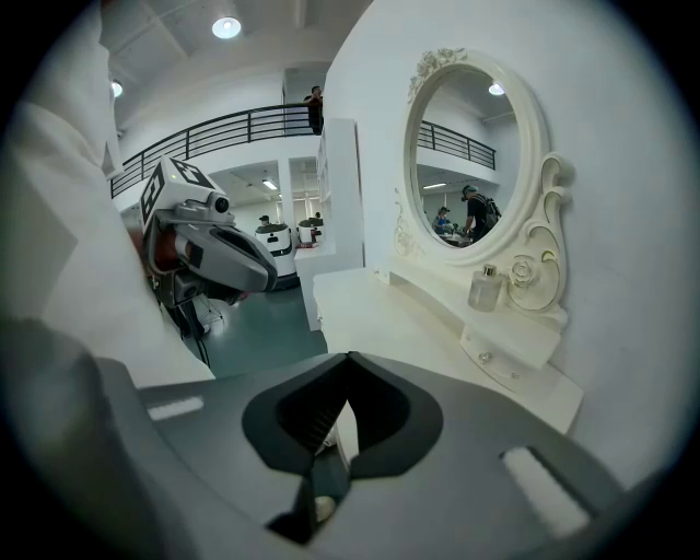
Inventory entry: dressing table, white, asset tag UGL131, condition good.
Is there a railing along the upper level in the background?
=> Yes, there is.
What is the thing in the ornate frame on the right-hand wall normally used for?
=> It is normally used for looking at your own reflection.
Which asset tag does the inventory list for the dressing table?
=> The dressing table's asset tag is UGL131.
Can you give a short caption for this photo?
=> Gripper facing a white vanity table
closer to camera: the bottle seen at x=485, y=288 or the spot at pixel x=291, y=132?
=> bottle seen at x=485, y=288
